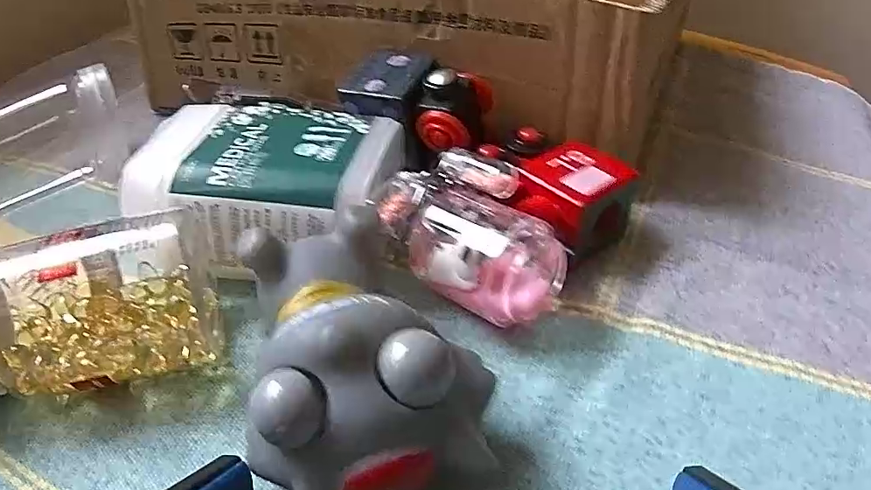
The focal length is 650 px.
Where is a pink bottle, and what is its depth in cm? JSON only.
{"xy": [494, 259], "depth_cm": 18.1}
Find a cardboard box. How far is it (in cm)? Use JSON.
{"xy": [572, 18], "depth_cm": 21.0}
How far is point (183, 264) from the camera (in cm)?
16.2
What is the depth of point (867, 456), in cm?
15.9
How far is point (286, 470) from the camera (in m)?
0.128
